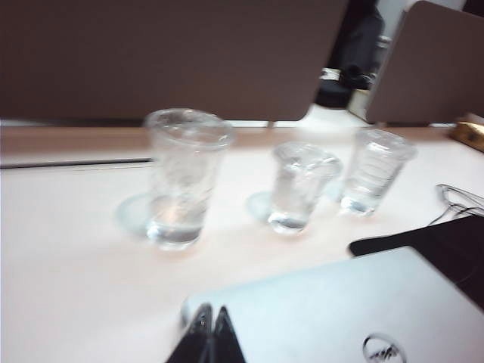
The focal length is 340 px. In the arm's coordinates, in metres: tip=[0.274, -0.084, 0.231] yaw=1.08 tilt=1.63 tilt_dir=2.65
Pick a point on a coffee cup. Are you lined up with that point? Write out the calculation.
Coffee cup: pixel (302, 185)
Where the gripper would land, going straight down: below the picture
Offset right in the picture: about 0.096 m
Offset up in the picture: about 0.332 m
Picture right, in the arm's axes = (cos(yaw), sin(yaw)) = (cos(1.08), sin(1.08)) = (0.471, 0.882)
Picture up, in the arm's axes = (-sin(yaw), cos(yaw)) = (-0.882, 0.471)
Move = offset right * picture right + offset up * picture up = 0.096 * (0.471, 0.882) + 0.332 * (-0.882, 0.471) = (-0.248, 0.241) m
New position = tip + move = (0.274, -0.084) + (-0.248, 0.241) = (0.026, 0.157) m
Distance to move = sqrt((-0.248)^2 + 0.241^2) = 0.346 m
Lined up (within 0.02 m)? 0.346 >= 0.02, so no
